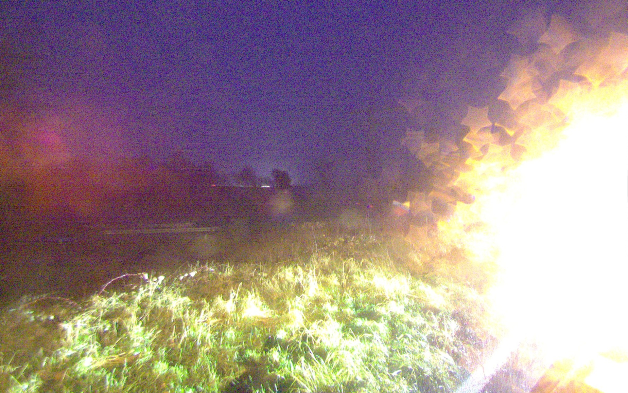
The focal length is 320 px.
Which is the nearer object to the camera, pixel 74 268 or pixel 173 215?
pixel 74 268

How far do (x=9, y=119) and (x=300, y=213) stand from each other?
45.7m

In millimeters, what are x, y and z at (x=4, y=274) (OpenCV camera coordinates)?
(-15834, 4064, 16832)

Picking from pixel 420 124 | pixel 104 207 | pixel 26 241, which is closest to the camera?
pixel 420 124

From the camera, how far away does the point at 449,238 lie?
8.40 metres

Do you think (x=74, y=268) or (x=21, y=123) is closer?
(x=21, y=123)

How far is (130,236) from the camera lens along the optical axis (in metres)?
27.2

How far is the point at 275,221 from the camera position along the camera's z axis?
46.1m

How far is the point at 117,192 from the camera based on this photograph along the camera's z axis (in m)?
75.8

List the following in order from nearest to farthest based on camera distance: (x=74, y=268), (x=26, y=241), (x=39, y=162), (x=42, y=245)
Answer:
(x=74, y=268), (x=42, y=245), (x=26, y=241), (x=39, y=162)

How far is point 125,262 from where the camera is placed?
987 inches

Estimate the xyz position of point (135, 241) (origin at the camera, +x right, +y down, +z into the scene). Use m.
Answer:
(-14.41, 3.90, 26.86)

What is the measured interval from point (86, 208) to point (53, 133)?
57.3 metres

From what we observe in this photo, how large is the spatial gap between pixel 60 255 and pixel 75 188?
60.2m

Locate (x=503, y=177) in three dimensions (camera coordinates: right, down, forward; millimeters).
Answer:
(15954, -1238, 26744)

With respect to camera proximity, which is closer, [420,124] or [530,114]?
[420,124]

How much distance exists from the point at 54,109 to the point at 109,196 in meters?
62.7

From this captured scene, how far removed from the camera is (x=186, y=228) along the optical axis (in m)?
28.1

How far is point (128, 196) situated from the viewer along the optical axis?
76.5 metres

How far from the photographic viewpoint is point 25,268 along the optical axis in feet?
59.0

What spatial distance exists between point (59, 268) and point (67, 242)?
7.54 metres

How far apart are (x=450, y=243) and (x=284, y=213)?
5343 cm

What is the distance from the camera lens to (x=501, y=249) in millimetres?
7563
